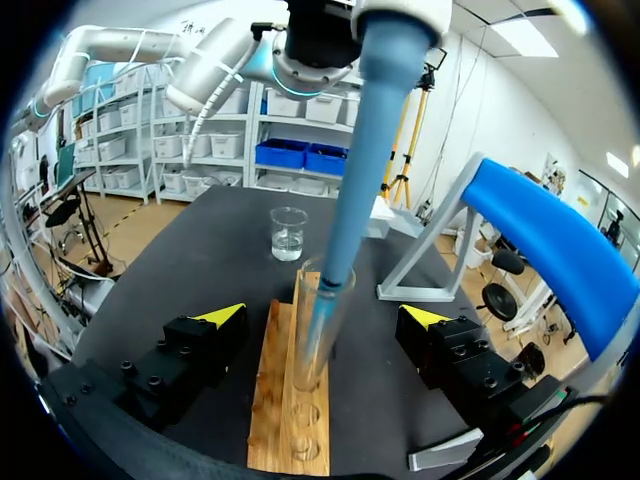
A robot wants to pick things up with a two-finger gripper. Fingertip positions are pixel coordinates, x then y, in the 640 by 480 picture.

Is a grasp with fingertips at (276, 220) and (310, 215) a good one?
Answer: No

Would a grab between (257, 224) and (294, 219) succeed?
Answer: No

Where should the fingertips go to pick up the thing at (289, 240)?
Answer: [[263, 227], [311, 231]]

